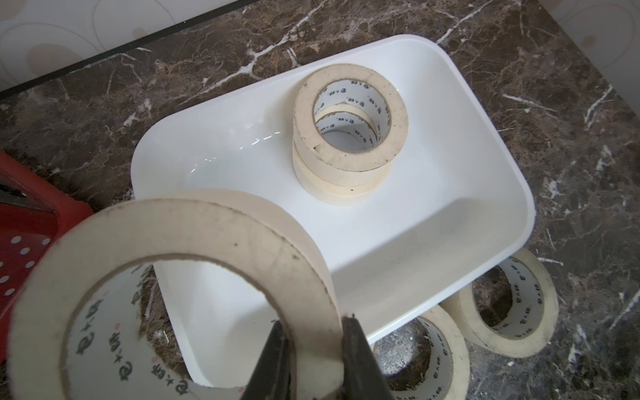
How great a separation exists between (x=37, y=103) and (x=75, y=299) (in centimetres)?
37.8

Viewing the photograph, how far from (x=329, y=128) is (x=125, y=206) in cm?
26.1

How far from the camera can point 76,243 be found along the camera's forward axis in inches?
2.61

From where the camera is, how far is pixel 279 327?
0.085 metres

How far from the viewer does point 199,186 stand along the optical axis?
10.81 inches

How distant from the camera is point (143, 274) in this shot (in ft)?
0.295

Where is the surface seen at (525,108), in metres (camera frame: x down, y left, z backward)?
(-0.129, -0.308, -0.356)

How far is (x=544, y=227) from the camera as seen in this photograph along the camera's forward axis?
318mm

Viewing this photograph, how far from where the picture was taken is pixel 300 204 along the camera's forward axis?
0.286 meters

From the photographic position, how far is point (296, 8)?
0.353 meters

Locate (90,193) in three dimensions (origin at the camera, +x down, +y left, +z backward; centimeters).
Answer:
(-0.7, 26.8, -26.6)

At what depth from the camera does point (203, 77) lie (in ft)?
1.025

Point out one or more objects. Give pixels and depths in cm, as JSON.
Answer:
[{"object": "storage box", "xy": [452, 224], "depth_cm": 30.0}]

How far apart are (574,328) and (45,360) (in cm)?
46.4

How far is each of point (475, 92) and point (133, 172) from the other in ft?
1.458

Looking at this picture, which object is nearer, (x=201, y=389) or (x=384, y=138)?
(x=201, y=389)

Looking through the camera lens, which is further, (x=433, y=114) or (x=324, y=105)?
(x=433, y=114)
